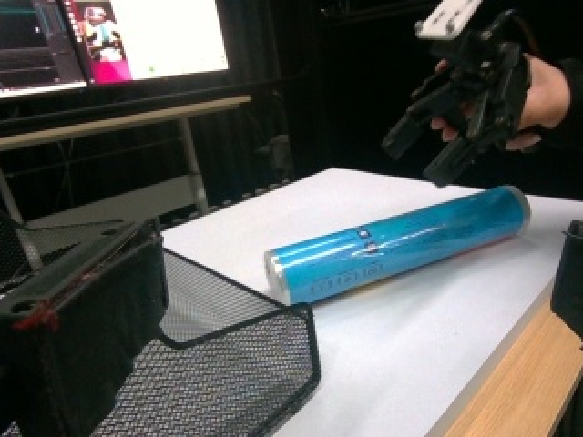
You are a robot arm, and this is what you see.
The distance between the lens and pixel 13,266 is 39.8 centimeters.
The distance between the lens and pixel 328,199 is 65.8 centimeters.
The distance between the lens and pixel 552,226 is 45.4 centimeters.
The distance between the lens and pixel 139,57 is 153.4 centimeters.
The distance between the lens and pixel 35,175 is 166.5 centimeters.
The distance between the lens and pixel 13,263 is 39.8 centimeters.
